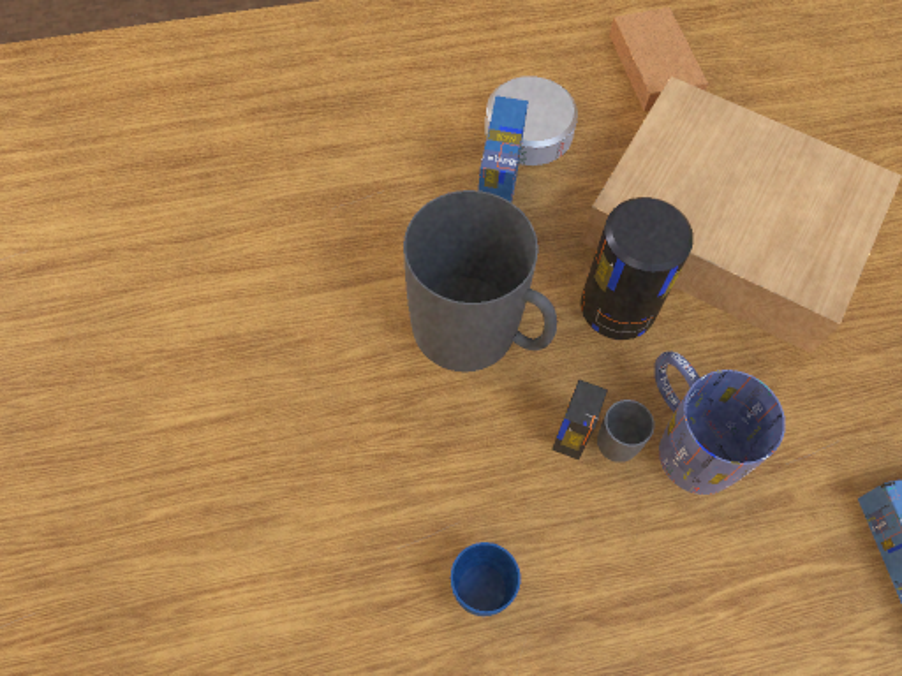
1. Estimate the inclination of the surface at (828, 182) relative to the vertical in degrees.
90
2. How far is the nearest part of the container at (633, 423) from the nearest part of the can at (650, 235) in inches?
2.8
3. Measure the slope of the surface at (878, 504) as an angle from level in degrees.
90
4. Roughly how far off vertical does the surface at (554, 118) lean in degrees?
90
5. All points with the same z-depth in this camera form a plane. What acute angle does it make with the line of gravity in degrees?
64
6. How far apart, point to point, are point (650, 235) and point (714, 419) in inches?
6.6
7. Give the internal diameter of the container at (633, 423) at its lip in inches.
1.4
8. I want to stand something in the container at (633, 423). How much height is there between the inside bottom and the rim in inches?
1.6
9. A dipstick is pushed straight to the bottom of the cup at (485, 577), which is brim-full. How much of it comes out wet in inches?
1.8
